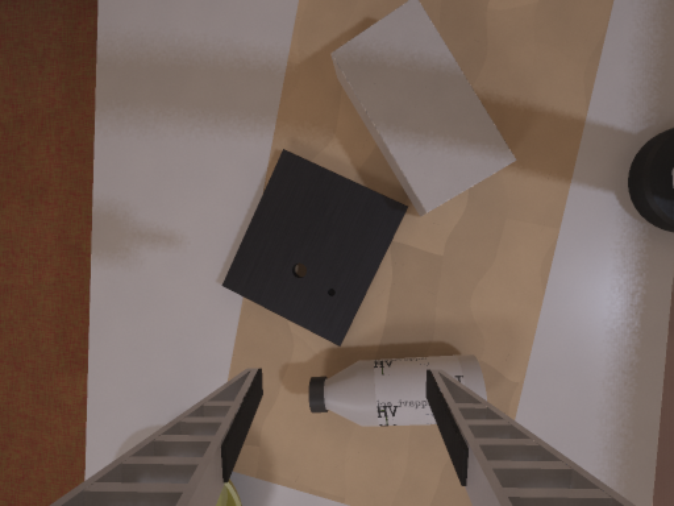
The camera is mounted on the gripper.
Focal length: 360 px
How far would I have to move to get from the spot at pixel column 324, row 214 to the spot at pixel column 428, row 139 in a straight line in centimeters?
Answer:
11.0
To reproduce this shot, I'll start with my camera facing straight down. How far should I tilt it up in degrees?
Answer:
7
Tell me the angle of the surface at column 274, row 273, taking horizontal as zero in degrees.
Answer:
0
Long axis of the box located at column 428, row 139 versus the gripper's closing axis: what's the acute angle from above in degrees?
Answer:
59
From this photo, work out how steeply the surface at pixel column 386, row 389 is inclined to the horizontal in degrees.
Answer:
26
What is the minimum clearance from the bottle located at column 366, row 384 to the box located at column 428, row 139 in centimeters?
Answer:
12.2
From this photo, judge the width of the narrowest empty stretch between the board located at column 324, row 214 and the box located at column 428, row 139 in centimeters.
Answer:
0.5
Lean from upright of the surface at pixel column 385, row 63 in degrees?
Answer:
90
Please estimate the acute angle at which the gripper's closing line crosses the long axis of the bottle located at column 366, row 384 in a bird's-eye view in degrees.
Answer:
6
